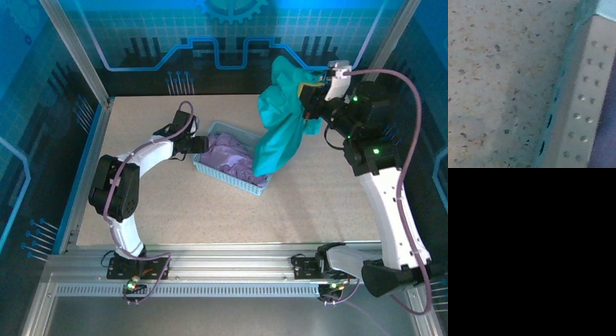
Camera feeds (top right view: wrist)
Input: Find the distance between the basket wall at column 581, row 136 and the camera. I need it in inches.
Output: It's roughly 3.7 inches from the lens.
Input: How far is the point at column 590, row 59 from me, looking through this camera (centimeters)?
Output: Estimated at 10.0 centimeters.
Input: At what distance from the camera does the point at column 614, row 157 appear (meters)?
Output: Approximately 0.099 meters.
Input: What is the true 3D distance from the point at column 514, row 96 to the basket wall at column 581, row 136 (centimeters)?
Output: Approximately 8.5 centimeters.
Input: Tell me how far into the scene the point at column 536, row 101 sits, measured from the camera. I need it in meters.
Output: Maybe 0.178 meters.
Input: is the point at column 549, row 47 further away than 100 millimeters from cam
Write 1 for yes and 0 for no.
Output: 1
